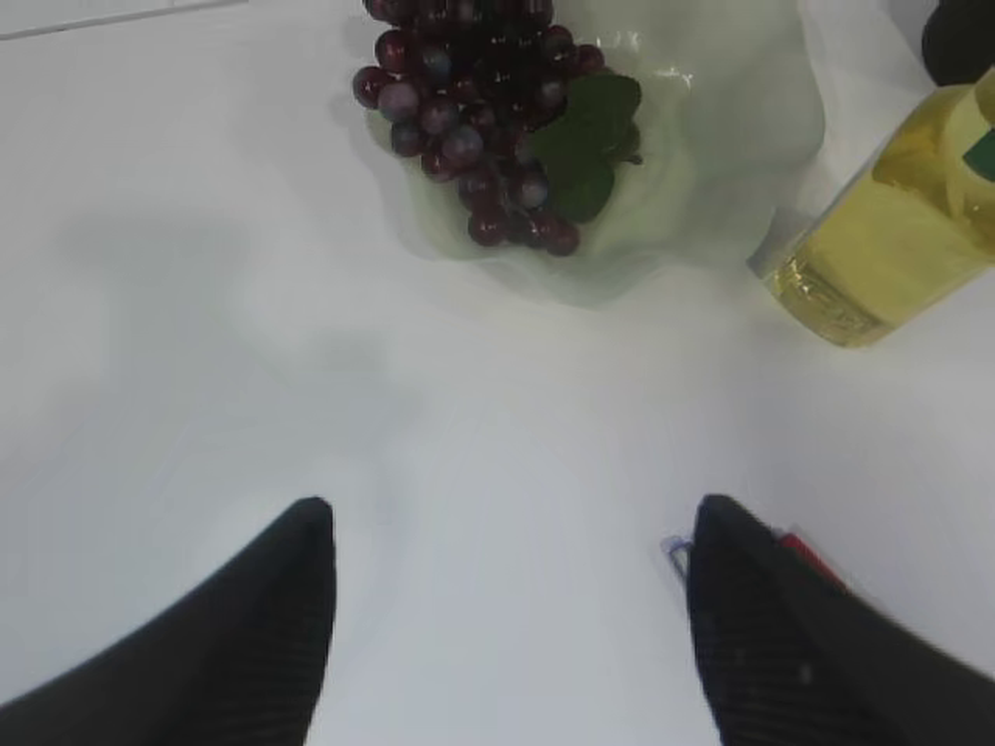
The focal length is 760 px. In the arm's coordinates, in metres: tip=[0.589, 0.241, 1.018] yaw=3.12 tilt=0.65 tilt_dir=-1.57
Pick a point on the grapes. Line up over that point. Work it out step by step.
Grapes: pixel (467, 94)
Spot straight below the gripper: (512, 563)
Offset right in the picture ≈ -0.023 m
Offset up in the picture ≈ 0.214 m
Picture right, in the arm's axes = (cos(yaw), sin(yaw)) = (cos(3.12), sin(3.12)) = (-1.000, 0.022)
Picture up, in the arm's axes = (-sin(yaw), cos(yaw)) = (-0.022, -1.000)
Move = offset right · picture right + offset up · picture up = -0.023 · (-1.000, 0.022) + 0.214 · (-0.022, -1.000) = (0.018, -0.215) m
Target = tip + move = (0.589, 0.241) + (0.018, -0.215) = (0.607, 0.026) m
Length of the move = √(0.018² + (-0.215)²) = 0.216 m
Already lined up (within 0.02 m)? 0.216 ≥ 0.02, so no
